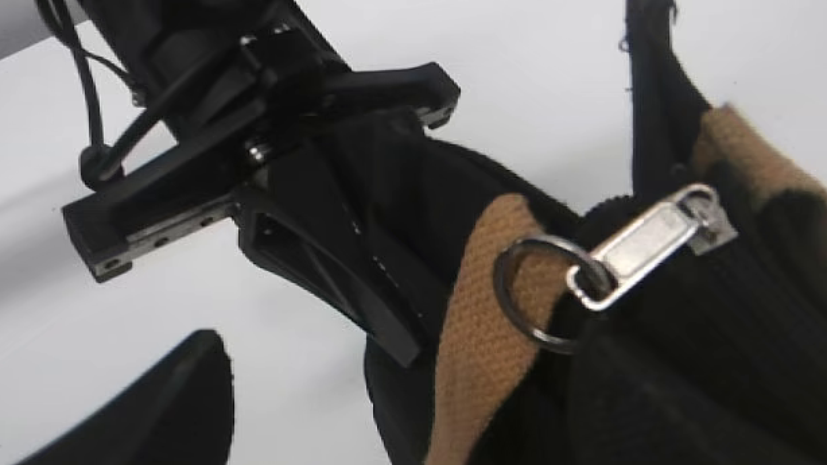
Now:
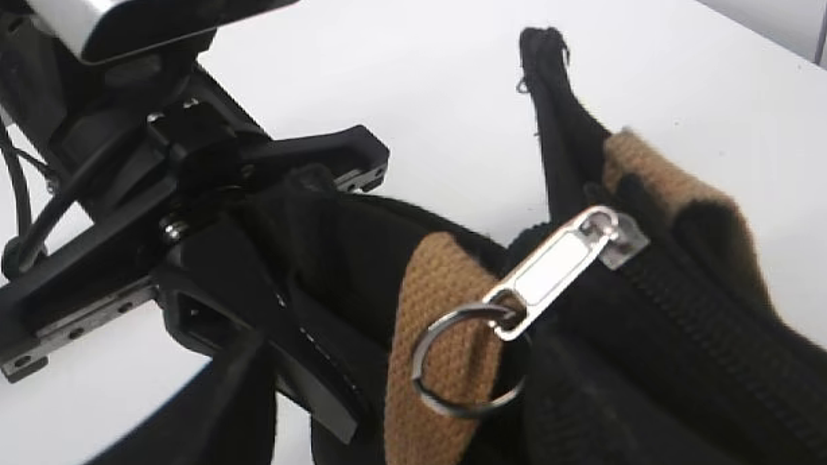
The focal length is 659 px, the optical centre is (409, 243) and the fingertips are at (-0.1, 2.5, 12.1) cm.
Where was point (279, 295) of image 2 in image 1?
[355, 224]
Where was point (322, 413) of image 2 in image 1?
[382, 335]
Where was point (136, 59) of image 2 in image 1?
out of view
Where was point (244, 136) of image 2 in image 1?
[331, 66]
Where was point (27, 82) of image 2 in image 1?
out of view
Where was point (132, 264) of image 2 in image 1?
[215, 181]
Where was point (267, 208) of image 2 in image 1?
[349, 141]
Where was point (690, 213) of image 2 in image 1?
[781, 201]
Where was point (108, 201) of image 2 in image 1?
[197, 118]
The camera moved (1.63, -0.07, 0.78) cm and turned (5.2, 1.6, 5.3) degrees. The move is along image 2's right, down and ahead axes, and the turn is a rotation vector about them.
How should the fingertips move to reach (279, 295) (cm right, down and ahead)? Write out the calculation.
In image 1: (355, 224)
Lens distortion: small
Without the rotation = (355, 224) rotated by (-5.2, -1.6, -5.3) degrees = (338, 290)
Parallax in x = 338 - 279 = 59 px
Pixels from centre = 338 - 409 = -71 px
Depth = (focal length * move right - pixels from centre * move ahead) / parallax = (659 * 1.63 - (-71) * 0.78) / 59 = (1074.17 - (-55.38)) / 59 = 1129.55 / 59 = 19.1 cm
Right of the camera = (x - centre x) * depth / focal length = (279 - 409) * 19.1 / 659 = -3.8 cm
Down from the camera = (y - centre y) * depth / focal length = (295 - 243) * 19.1 / 659 = 1.5 cm
From the fingertips = (right, down, depth) - fingertips = (-3.8, 1.5, 19.1) - (-0.1, 2.5, 12.1) = (-3.7, -1.0, 7.0) cm
Between the fingers? no
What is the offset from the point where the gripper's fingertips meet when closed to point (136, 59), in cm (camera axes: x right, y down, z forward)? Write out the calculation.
In image 1: out of view, so can't triangulate
Depth by eye ~ 21.4 cm
Right of the camera = (x - centre x) * depth / focal length = (136 - 409) * 21.4 / 659 = -8.9 cm
Down from the camera = (y - centre y) * depth / focal length = (59 - 243) * 21.4 / 659 = -6.0 cm
From the fingertips = (right, down, depth) - fingertips = (-8.9, -6.0, 21.4) - (-0.1, 2.5, 12.1) = (-8.8, -8.5, 9.3) cm
Between the fingers? no
